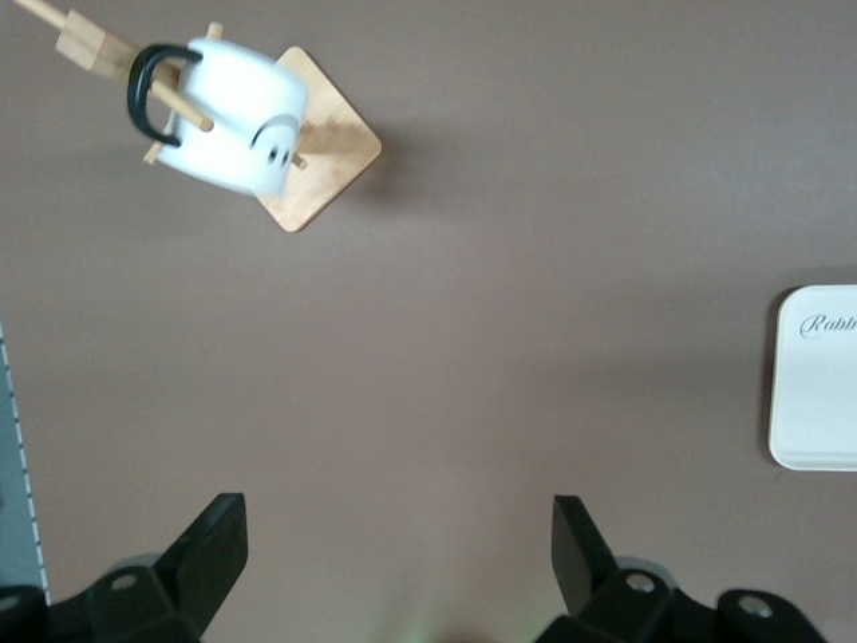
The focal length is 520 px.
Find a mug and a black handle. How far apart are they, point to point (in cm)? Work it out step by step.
Mug: pixel (255, 99), depth: about 34.6 cm
Black handle: pixel (143, 66), depth: about 31.5 cm
Offset in the image plane: about 5.8 cm
Depth offset = 34.6 - 31.5 = 3.1 cm
Straight-line distance = sqrt(offset in the image plane^2 + depth offset^2) = sqrt(5.8^2 + 3.1^2) = 6.6 cm
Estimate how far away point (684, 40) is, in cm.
56.7
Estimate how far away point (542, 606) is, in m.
0.697
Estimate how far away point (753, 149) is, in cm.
57.6
